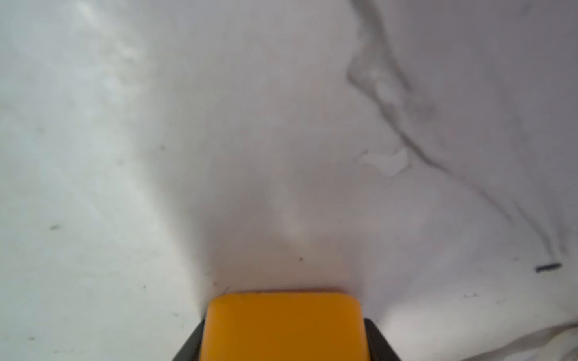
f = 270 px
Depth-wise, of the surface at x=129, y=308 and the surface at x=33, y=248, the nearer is the surface at x=33, y=248.
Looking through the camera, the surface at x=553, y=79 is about 4.5 cm away.
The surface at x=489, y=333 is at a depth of 12.4 cm.
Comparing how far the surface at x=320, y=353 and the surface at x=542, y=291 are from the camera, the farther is the surface at x=542, y=291.
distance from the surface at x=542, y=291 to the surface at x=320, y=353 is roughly 8.8 cm
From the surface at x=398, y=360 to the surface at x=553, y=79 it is 7.1 cm.
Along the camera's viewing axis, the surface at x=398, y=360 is 7.4 cm out.
